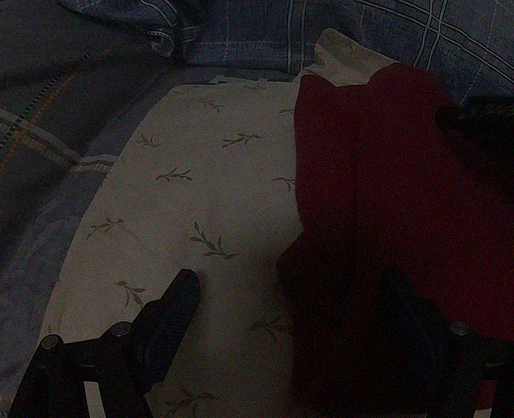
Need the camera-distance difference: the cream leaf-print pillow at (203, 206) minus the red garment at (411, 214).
It's 0.031 meters farther away.
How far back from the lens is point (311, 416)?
Estimated at 0.090 meters.
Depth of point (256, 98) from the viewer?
0.213 meters, roughly.
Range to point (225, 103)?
It's roughly 0.211 meters from the lens.
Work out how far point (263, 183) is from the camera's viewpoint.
It's about 0.157 meters away.
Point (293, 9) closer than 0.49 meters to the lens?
yep
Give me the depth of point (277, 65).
About 0.282 meters.
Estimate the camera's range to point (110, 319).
Roughly 0.108 meters from the viewpoint.
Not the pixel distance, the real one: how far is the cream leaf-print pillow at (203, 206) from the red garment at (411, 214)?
0.105 meters or so.
